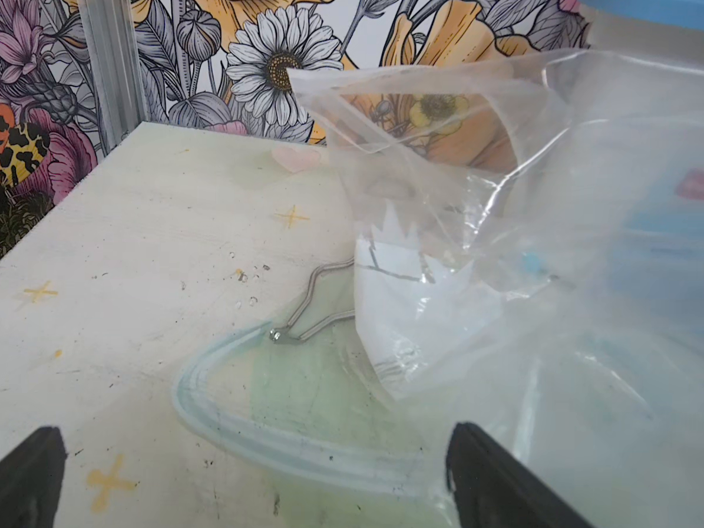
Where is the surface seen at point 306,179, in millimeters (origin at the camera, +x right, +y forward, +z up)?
(-48, 397, 81)

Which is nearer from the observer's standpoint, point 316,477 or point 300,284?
point 316,477

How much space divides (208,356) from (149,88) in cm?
34.0

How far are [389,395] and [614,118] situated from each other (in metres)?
0.19

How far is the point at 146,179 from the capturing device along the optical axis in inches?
13.96

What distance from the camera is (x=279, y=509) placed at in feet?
0.63

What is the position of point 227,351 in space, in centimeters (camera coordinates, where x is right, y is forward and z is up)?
(-7.9, 24.4, -5.2)

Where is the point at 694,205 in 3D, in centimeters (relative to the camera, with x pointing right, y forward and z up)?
(17.3, 25.2, 3.1)

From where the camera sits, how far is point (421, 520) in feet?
0.67

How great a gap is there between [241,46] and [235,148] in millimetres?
102

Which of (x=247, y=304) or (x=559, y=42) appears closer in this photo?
(x=247, y=304)

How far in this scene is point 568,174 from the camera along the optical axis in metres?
0.28

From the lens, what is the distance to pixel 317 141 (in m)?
0.47

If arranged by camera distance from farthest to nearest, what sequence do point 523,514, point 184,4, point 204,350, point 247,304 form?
point 184,4 > point 247,304 > point 204,350 > point 523,514

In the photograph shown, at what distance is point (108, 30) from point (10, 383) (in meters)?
0.33

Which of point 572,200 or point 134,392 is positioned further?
point 572,200

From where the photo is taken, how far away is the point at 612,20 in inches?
8.64

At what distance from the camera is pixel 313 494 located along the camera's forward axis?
0.659ft

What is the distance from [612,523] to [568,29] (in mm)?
367

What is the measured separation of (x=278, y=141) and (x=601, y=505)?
0.41 meters

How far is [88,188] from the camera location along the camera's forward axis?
13.02 inches

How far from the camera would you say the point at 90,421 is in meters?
0.20

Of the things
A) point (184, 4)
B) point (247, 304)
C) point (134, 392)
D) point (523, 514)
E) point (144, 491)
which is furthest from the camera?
point (184, 4)
